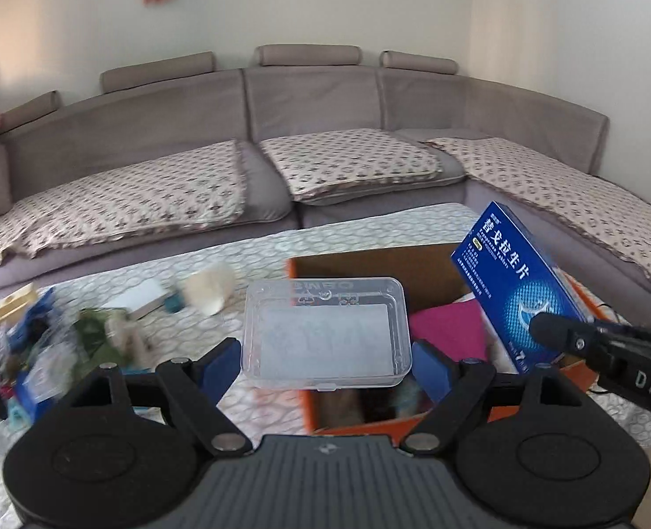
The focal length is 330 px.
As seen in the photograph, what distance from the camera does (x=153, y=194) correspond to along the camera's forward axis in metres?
0.778

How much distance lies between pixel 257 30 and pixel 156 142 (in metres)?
0.677

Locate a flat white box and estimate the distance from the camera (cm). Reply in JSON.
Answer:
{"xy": [145, 302], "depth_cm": 35.6}

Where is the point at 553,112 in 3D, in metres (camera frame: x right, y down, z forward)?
(1.099, -0.735, 1.181)

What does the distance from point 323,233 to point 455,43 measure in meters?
1.846

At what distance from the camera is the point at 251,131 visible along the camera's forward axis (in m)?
1.335

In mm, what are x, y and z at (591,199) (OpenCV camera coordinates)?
(884, -220, 815)

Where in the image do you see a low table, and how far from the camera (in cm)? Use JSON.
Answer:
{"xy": [251, 257], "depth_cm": 45.7}

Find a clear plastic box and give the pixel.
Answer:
(325, 333)

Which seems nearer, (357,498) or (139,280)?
(357,498)

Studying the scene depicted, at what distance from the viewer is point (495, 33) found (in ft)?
4.511

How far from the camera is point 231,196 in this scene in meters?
0.799

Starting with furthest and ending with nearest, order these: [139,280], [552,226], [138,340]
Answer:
[552,226], [139,280], [138,340]

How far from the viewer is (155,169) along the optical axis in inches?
39.16

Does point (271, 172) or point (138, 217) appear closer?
point (138, 217)

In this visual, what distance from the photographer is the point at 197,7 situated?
1030mm

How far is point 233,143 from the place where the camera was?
3.855ft

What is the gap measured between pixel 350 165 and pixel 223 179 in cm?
37.1

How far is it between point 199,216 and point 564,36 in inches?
71.66

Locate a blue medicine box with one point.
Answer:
[520, 283]

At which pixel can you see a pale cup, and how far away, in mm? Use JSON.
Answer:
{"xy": [209, 292], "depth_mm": 351}

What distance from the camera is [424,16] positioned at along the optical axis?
1.410 metres
